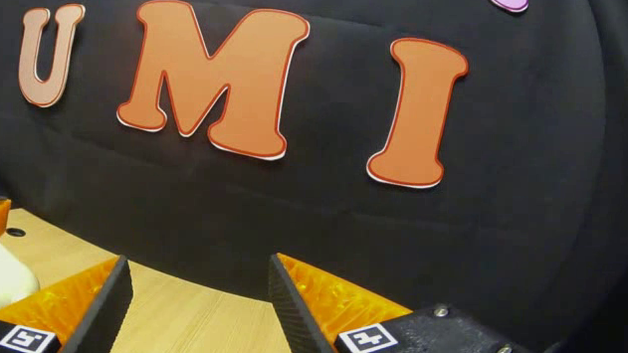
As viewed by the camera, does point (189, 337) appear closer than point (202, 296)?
Yes

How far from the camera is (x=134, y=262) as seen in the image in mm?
647

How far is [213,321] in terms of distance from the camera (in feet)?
1.81

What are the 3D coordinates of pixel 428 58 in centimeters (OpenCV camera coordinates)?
(22.7, -22.3, 52.7)

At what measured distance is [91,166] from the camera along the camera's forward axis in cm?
58.3

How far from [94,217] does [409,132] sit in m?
0.71

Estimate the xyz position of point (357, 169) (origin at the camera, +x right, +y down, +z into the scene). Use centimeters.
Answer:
(7.9, -1.2, 57.1)

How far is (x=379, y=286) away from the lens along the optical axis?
633 mm

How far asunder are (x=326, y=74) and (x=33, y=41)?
2.437 ft

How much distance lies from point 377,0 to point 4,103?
0.99m

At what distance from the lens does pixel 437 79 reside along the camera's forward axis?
21.06 inches

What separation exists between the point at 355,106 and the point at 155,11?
451 millimetres

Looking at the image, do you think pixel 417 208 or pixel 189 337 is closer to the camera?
pixel 189 337

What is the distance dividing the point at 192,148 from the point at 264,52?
0.801ft

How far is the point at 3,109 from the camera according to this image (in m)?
0.55

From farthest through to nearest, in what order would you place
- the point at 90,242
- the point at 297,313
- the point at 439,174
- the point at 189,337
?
the point at 90,242 > the point at 439,174 > the point at 189,337 > the point at 297,313

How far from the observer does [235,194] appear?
1.921 ft

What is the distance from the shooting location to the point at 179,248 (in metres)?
0.62

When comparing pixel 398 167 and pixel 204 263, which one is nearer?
pixel 398 167

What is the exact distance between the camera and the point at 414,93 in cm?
54.2

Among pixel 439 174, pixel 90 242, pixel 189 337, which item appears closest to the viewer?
pixel 189 337

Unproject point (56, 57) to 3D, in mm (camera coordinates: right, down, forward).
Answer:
(-587, -307, 513)

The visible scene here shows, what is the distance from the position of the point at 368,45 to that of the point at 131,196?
585 millimetres
